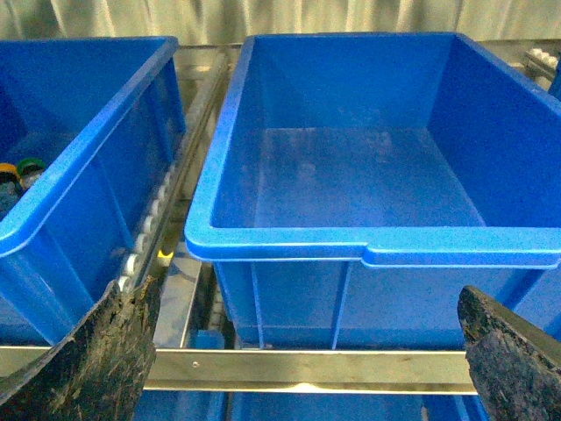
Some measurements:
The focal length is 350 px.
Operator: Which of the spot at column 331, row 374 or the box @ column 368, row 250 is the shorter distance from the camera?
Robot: The box @ column 368, row 250 is in front.
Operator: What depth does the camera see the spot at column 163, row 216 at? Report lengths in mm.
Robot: About 498 millimeters from the camera.
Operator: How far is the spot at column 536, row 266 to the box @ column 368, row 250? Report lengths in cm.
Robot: Around 10.9 centimeters, point to point.
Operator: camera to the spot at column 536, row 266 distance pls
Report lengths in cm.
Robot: The camera is 22.0 centimeters from the spot at column 536, row 266.
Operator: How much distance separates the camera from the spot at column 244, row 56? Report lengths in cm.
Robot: Its depth is about 55.4 centimeters.
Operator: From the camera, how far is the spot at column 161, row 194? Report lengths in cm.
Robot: Estimated at 52.1 centimeters.
